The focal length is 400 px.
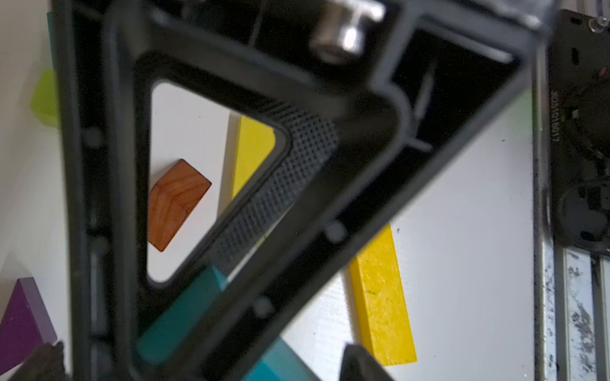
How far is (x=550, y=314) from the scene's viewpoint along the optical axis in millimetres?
356

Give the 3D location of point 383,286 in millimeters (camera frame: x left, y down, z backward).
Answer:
(-48, 59, -303)

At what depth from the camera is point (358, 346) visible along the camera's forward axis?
0.336 ft

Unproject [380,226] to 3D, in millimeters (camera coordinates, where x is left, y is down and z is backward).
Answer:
(-10, 4, -62)

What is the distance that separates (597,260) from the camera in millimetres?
382

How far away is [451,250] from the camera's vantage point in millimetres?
341

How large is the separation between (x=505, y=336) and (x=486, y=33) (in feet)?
1.089

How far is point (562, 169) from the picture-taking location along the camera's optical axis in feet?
1.221

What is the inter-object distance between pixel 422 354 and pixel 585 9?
1.101 ft

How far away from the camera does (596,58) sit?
406 millimetres

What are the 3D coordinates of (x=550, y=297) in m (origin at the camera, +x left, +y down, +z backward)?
(-0.171, 0.070, -0.359)

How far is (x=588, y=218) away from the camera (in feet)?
1.215

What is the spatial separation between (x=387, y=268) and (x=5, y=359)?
0.248 metres

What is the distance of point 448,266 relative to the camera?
1.107 feet

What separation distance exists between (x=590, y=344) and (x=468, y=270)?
0.314ft

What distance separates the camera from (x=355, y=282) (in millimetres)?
304

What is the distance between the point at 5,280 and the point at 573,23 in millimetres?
506

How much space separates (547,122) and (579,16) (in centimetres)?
10.3
